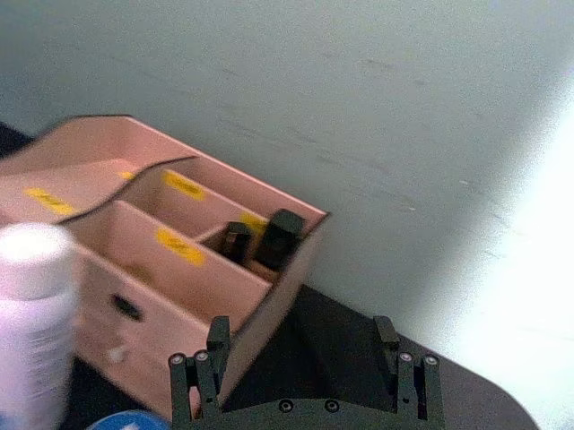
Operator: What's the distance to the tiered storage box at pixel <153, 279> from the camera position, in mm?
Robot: about 318 millimetres
